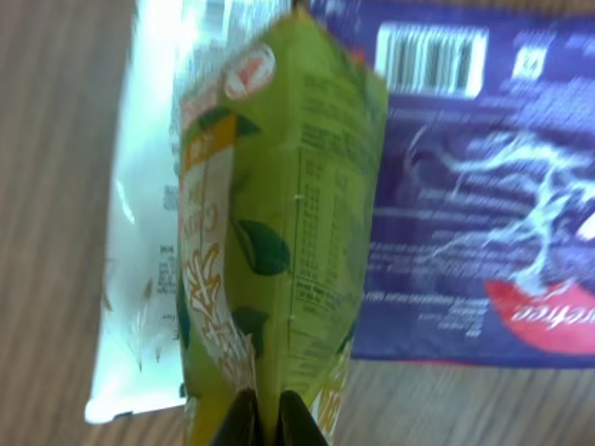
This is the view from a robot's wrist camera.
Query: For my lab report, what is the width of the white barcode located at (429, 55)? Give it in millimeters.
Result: ~27 mm
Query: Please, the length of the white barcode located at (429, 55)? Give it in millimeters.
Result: ~44 mm
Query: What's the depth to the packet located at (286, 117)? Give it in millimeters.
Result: ~89 mm
